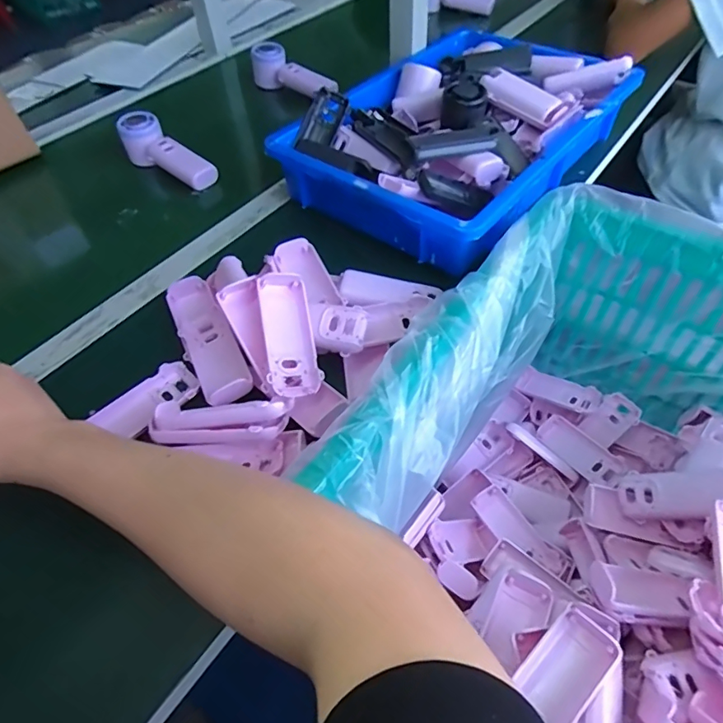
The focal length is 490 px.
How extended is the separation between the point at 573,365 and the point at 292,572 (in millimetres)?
512

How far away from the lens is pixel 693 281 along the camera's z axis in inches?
18.58

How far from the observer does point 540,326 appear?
497 millimetres

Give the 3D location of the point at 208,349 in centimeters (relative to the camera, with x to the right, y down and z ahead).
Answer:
(-14.4, -1.1, 46.4)

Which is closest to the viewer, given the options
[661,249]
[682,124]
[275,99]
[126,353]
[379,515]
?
[379,515]

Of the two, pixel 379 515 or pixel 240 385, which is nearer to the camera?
pixel 379 515

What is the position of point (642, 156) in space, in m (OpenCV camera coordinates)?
(0.575, -0.419, 1.004)

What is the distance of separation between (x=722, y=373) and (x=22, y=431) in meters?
0.640

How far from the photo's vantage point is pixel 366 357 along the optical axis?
0.454 m

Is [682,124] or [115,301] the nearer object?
[115,301]

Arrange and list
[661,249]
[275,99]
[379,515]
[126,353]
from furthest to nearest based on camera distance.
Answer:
[275,99] > [126,353] > [661,249] > [379,515]

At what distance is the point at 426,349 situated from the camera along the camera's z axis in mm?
379

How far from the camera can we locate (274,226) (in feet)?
2.065

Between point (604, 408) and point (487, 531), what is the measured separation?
0.728ft

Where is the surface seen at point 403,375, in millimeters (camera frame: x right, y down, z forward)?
(32, 11, 365)

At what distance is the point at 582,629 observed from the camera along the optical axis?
349 mm

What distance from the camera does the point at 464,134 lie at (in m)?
0.563

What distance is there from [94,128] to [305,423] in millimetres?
752

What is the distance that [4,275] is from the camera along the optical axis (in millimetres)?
825

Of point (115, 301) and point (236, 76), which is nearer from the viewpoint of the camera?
point (115, 301)

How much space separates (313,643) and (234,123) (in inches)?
43.12

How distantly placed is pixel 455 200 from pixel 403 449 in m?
0.298

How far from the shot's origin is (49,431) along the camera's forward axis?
0.319 meters
